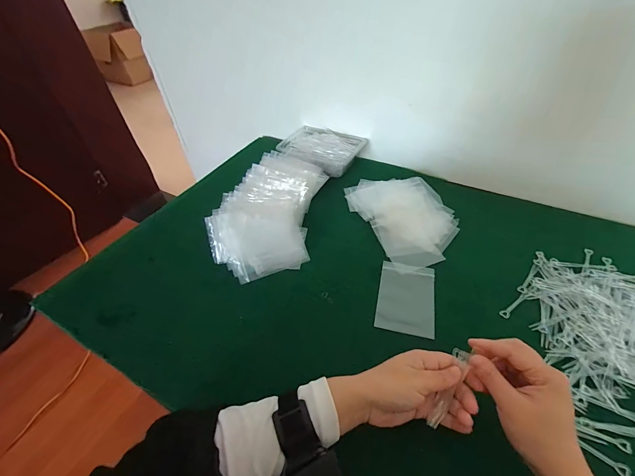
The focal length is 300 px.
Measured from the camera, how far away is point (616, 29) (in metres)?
0.66

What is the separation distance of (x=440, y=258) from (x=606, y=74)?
2.071ft

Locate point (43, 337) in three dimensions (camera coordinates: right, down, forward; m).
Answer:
(-1.067, 0.386, 1.187)

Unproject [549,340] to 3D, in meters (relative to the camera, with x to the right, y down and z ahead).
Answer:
(0.303, 0.134, 0.398)

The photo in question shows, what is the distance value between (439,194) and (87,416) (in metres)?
1.43

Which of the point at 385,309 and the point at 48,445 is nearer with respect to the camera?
the point at 385,309

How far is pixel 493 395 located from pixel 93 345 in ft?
1.69

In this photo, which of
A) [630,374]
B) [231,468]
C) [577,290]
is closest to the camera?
[231,468]

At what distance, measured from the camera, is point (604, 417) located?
33.3 cm

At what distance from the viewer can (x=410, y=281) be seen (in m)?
0.48

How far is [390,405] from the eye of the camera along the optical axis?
291 mm

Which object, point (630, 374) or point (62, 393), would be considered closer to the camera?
point (630, 374)

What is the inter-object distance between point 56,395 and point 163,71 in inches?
45.70

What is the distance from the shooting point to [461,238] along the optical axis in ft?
1.74

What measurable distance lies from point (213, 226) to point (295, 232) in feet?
0.45

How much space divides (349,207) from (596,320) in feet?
1.32

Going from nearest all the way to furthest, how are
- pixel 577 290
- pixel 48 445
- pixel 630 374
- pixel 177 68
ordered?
pixel 630 374 < pixel 577 290 < pixel 177 68 < pixel 48 445

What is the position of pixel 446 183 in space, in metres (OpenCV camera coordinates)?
(0.275, -0.117, 0.651)

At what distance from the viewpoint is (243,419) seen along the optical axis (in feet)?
0.97

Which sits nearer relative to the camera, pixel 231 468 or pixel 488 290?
pixel 231 468

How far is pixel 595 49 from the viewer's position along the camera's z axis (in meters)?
0.69

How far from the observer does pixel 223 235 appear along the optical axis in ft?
1.66

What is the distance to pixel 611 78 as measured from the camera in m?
0.69
